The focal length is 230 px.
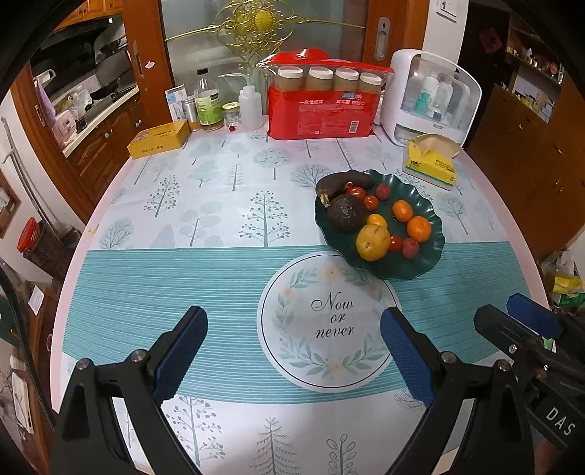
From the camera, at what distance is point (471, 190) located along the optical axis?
0.455m

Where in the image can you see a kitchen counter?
(96, 123)

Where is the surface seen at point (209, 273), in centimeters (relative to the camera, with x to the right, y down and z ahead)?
(-12.4, 3.9, 32.4)

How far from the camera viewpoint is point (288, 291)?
0.311 metres

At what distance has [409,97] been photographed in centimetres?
42.4

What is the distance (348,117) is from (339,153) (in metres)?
0.106

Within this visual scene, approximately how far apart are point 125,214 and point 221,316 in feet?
1.100

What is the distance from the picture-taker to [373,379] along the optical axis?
24.1 centimetres

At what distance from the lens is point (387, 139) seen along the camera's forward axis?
21.98 inches

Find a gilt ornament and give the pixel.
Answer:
[261,18]

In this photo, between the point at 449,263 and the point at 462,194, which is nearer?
the point at 449,263

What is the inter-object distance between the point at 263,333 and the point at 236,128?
1.838ft

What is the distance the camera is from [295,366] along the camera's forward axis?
254 mm

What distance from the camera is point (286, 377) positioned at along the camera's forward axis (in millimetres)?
245

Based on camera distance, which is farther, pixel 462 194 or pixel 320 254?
pixel 462 194

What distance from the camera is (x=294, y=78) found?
37.6 cm

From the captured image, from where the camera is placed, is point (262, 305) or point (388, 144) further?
point (388, 144)

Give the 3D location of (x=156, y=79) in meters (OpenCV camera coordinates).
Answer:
(-0.428, -0.534, 0.463)

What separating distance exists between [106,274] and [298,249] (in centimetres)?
36.2
